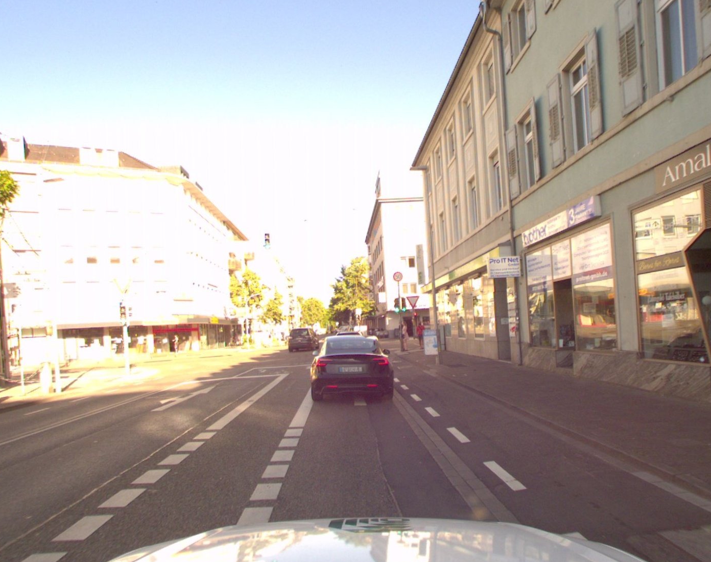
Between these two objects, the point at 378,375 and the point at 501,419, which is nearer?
the point at 501,419

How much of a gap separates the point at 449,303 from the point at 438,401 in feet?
62.7

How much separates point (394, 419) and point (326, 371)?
2.08 meters

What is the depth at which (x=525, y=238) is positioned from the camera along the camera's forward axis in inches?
553

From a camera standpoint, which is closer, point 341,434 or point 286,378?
point 341,434

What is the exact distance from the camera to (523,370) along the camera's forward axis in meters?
13.7

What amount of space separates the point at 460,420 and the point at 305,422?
2.62m

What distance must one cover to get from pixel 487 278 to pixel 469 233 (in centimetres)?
293

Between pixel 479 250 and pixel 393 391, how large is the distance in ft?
32.6

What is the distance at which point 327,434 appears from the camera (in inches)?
288

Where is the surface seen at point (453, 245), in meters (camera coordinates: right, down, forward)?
(4.61, -1.64, 23.36)

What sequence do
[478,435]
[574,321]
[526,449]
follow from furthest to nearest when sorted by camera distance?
[574,321]
[478,435]
[526,449]

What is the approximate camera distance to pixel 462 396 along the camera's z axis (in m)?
10.2

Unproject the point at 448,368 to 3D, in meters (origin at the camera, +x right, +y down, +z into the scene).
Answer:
(3.01, 2.80, 15.89)

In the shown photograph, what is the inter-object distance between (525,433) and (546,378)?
5.55 m

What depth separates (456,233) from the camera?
2340cm

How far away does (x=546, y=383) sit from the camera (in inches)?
422

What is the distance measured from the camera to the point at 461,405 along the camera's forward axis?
9243mm

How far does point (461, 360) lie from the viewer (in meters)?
18.8

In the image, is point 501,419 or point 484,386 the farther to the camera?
point 484,386

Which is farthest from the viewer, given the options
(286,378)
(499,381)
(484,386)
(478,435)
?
(286,378)

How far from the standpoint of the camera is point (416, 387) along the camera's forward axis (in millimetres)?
12867

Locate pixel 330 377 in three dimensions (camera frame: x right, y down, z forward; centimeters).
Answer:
(-52, 197, 1011)
